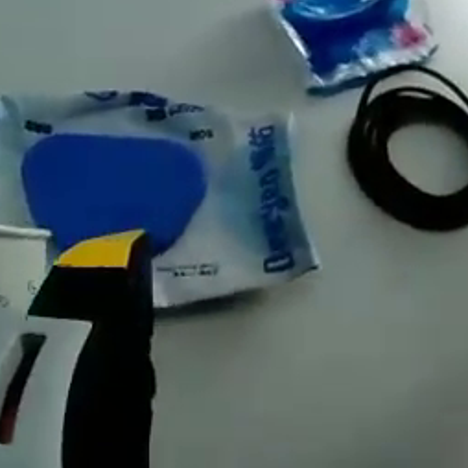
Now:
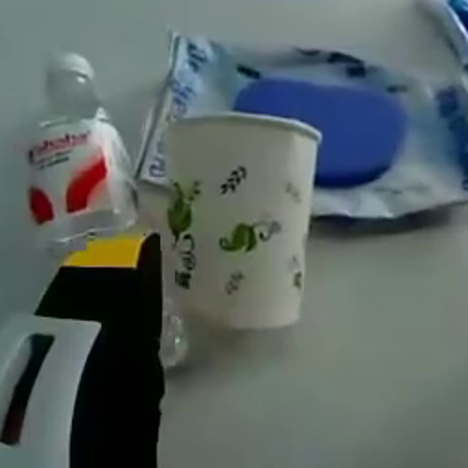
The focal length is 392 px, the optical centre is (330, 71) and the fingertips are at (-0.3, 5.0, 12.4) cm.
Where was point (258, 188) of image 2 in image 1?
out of view
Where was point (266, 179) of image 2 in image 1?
out of view
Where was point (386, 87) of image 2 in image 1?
[189, 133]
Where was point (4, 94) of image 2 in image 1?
out of view
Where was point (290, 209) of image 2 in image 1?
out of view
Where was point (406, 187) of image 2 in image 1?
[193, 267]
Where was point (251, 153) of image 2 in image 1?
out of view
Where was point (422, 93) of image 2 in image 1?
[232, 136]
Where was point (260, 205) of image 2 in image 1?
out of view
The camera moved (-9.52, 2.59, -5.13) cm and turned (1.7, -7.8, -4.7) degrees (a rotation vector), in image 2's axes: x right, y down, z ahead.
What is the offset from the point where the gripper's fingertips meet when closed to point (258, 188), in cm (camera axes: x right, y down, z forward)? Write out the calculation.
In image 1: out of view, so can't triangulate
Depth by eye: about 13.8 cm
Right of the camera: about -2.7 cm
Down from the camera: about 4.3 cm
From the fingertips = (right, down, depth) - fingertips = (-2.7, 4.3, 13.8) - (-0.3, 5.0, 12.4) = (-2.4, -0.7, 1.4) cm
Would the fingertips close on that exact spot? maybe
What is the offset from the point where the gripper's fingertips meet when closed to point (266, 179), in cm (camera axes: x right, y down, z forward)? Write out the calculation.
In image 1: out of view, so can't triangulate
Depth by eye: about 13.9 cm
Right of the camera: about -2.4 cm
Down from the camera: about 4.0 cm
From the fingertips = (right, down, depth) - fingertips = (-2.4, 4.0, 13.9) - (-0.3, 5.0, 12.4) = (-2.1, -1.0, 1.5) cm
Would the fingertips close on that exact spot? maybe
